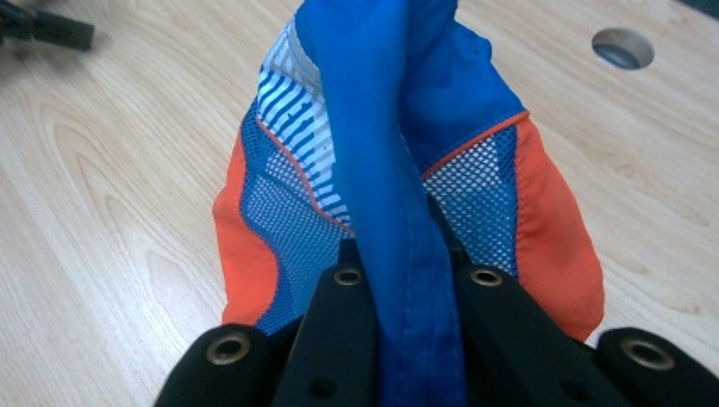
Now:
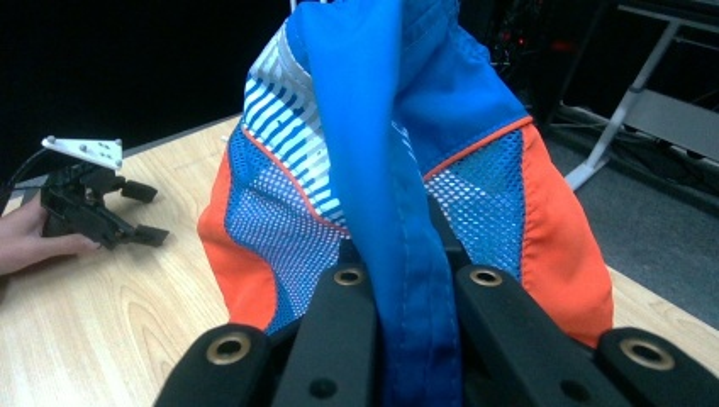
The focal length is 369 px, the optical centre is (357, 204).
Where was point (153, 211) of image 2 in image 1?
[74, 4]
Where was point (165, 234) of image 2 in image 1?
[90, 30]
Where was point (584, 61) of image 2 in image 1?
out of view
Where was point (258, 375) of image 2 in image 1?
on the gripper
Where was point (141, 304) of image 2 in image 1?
[71, 126]
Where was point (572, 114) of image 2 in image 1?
out of view
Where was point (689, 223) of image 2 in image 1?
out of view
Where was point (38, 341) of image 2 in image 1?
out of view
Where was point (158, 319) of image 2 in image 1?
[96, 144]
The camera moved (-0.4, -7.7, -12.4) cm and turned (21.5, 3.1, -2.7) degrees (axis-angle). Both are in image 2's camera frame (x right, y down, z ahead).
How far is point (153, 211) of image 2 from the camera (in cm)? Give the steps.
Match in image 1: (74, 4)
Lens distortion: small
With the camera's turn undone = (74, 4) rotated by (-21.5, -3.1, 2.7) degrees = (85, 143)
Parallax in x = 85 - 153 = -68 px
Pixels from centre = 85 - 357 = -272 px
Depth = (focal length × move right - pixels from centre × move ahead) / parallax = (369 × (-0.4) - (-272) × (-12.4)) / (-68) = (-147.6 - 3372.8) / (-68) = -3520.4 / (-68) = 51.8 cm
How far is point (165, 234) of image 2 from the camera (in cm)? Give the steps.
Match in image 1: (90, 30)
Lens distortion: small
With the camera's turn undone = (90, 30) rotated by (-21.5, -3.1, 2.7) degrees = (93, 165)
Parallax in x = 93 - 165 = -72 px
Pixels from centre = 93 - 357 = -264 px
Depth = (focal length × move right - pixels from centre × move ahead) / parallax = (369 × (-0.4) - (-264) × (-12.4)) / (-72) = (-147.6 - 3273.6) / (-72) = -3421.2 / (-72) = 47.5 cm
